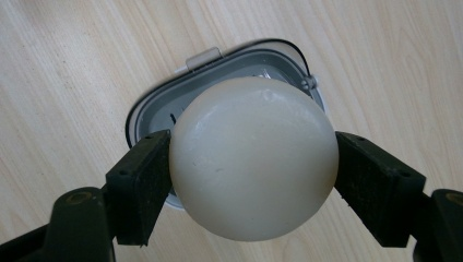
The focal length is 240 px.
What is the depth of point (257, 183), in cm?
7.9
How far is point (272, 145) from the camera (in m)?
0.077
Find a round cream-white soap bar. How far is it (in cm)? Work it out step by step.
Location: (252, 157)
Edges: (253, 78), (253, 240)
Size in the image = 240 - 78 = 162 px
Physical size ≈ 5.6 cm
Depth = focal length · physical size / size in the image = 240 · 5.6 / 162 = 8.3 cm
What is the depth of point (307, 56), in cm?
20.8
